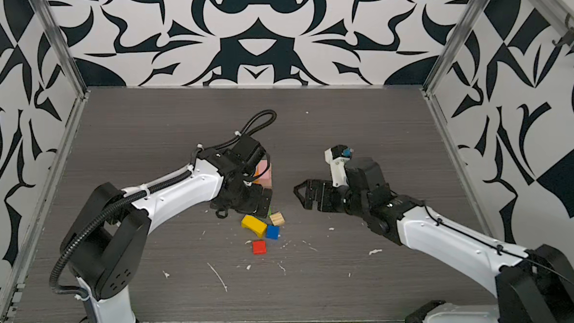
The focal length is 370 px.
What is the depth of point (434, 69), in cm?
121.6
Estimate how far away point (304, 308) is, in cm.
80.8
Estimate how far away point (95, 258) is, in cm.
46.8
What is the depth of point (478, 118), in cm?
102.3
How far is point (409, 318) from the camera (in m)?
0.69
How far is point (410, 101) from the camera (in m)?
1.25
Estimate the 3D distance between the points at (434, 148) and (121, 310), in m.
0.99
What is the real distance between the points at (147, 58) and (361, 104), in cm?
72.6
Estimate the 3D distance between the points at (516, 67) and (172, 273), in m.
0.96
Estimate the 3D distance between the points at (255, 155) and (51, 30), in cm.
74.8
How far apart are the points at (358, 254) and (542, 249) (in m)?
0.46
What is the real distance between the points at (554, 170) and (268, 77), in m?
0.78
